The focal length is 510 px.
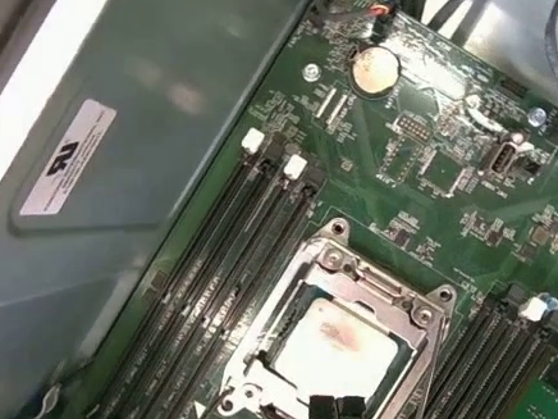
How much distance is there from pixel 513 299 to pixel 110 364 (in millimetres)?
177

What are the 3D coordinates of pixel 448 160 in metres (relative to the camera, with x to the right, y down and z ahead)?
(0.075, -0.021, 0.221)

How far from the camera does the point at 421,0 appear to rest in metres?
0.232

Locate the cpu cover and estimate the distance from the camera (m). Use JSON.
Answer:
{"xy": [397, 296], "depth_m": 0.216}

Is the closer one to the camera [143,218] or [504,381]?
[143,218]

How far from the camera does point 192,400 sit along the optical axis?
228 mm

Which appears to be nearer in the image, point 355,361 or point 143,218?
point 143,218

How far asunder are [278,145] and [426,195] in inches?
2.72

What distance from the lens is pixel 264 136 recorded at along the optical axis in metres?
0.210

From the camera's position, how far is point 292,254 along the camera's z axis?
0.735 feet

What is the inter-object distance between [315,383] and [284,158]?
0.323 ft

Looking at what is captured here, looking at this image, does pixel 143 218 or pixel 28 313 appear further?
pixel 143 218

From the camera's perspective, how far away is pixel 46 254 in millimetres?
138

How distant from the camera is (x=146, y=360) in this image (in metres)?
0.228

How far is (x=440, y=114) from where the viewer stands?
0.725ft

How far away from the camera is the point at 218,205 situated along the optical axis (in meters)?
0.225

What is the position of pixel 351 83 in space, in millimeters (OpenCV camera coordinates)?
(32, -55, 224)

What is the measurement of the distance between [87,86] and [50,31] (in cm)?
2.9
